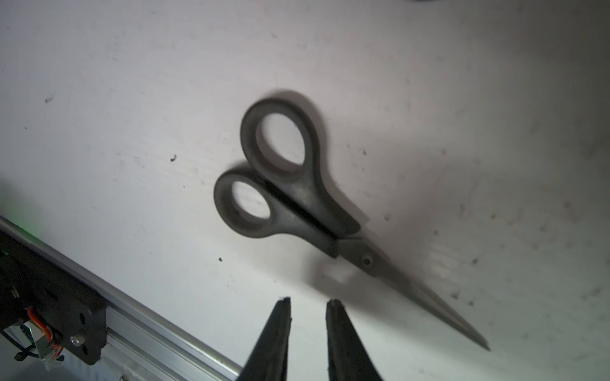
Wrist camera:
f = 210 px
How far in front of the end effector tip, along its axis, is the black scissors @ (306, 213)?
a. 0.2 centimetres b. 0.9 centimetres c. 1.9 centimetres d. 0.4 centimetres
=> c
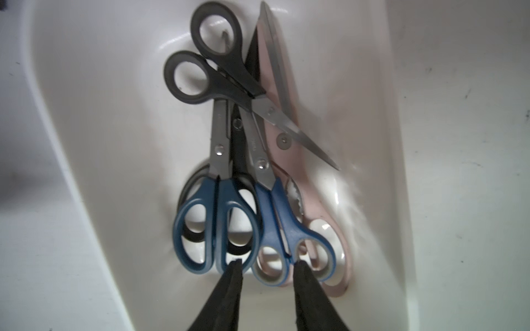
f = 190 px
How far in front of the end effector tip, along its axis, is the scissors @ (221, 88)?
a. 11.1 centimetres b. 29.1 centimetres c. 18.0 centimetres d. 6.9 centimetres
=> d
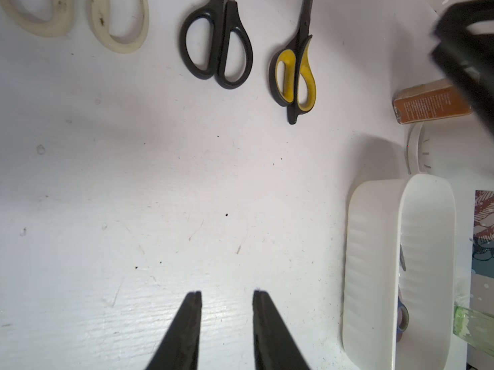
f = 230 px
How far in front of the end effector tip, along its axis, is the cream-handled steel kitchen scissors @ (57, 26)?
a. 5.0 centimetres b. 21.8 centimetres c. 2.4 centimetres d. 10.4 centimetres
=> d
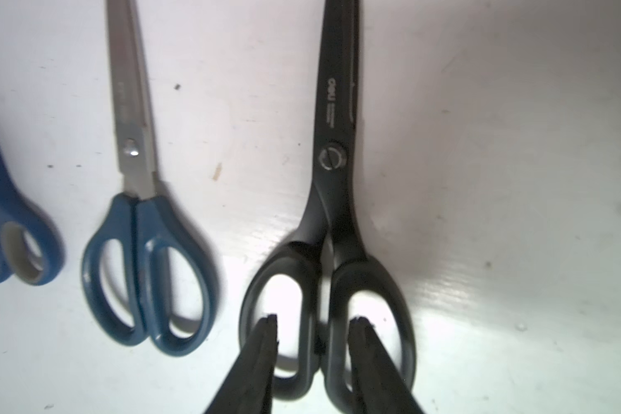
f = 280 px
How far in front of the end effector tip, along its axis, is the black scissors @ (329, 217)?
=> 1.9 centimetres.
